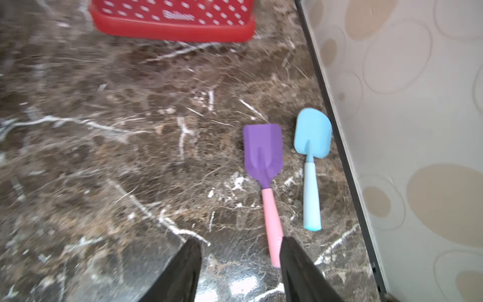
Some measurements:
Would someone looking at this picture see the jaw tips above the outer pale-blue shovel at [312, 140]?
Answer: no
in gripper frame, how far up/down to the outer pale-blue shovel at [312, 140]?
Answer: down 34 millimetres
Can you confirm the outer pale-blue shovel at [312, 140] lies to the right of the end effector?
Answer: yes
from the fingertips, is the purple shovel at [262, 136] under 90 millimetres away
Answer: no
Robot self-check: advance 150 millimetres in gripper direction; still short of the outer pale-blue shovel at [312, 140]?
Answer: yes
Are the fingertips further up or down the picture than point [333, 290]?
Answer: up
